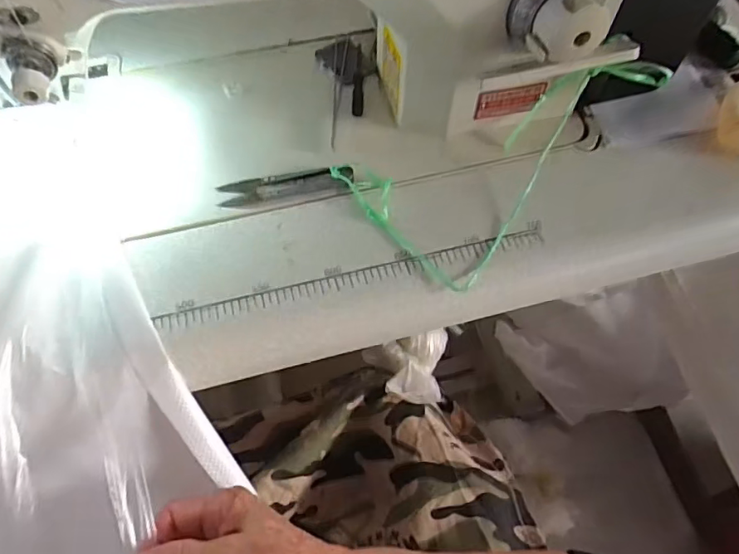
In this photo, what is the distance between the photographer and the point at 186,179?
40.2cm

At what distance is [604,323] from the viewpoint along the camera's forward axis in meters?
0.80

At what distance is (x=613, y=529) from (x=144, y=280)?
0.77m

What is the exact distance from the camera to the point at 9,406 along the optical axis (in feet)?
1.05

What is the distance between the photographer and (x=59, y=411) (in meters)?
0.33

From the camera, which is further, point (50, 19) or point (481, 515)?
point (481, 515)

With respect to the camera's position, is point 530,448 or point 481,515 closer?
point 481,515

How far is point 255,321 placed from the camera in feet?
1.14

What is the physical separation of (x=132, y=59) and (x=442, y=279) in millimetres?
330

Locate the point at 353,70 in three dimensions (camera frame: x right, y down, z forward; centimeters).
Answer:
(-1.4, -17.3, 45.4)

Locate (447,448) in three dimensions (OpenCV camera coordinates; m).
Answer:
(0.070, 0.152, 0.482)

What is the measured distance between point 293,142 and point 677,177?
29.1 centimetres

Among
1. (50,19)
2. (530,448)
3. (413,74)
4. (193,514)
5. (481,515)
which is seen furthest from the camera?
(530,448)

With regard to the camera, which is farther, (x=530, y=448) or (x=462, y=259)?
(x=530, y=448)

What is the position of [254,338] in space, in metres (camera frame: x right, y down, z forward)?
(-0.074, 0.040, 0.349)

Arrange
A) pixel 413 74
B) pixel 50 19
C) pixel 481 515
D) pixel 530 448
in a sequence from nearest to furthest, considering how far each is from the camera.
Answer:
pixel 50 19
pixel 413 74
pixel 481 515
pixel 530 448

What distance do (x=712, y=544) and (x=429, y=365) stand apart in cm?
53.6

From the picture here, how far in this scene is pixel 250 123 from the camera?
1.419 ft

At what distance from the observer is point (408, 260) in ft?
1.21

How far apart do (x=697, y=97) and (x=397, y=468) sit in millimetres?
393

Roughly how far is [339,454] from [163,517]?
0.20m

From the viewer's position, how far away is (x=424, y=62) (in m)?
0.37

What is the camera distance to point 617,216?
1.270 ft
